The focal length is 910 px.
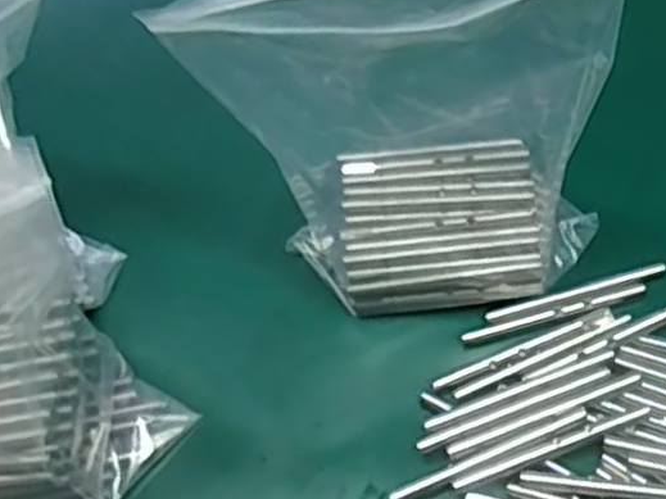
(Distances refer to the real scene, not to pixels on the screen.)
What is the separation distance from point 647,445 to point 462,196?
4.82 inches

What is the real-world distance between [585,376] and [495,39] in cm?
13.7

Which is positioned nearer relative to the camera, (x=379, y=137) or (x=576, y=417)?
(x=576, y=417)

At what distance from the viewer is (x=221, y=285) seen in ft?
1.337

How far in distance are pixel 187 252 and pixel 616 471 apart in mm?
209

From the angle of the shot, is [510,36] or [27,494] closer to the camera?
[510,36]

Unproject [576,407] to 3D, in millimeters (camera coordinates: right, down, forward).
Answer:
(92, 60, 334)

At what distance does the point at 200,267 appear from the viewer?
414 millimetres

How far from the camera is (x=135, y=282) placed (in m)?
0.415

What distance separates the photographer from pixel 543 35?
283mm

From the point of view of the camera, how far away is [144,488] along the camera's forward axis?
0.359 m

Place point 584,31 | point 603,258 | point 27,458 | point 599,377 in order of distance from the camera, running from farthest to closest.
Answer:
point 603,258 > point 599,377 > point 27,458 > point 584,31

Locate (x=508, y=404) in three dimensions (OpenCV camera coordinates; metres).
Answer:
(0.067, 0.059, 0.341)

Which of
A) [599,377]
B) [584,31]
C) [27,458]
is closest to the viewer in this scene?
[584,31]

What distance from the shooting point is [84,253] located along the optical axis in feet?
1.353

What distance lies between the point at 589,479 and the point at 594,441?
0.046 ft

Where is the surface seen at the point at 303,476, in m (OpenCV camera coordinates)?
(-0.010, 0.086, 0.347)

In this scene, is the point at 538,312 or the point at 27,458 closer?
the point at 27,458

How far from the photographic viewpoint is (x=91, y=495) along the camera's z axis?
13.48 inches

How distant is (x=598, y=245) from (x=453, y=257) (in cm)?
6.7

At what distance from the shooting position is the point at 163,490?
14.06 inches

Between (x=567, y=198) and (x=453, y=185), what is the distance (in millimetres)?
54

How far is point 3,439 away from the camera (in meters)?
0.316
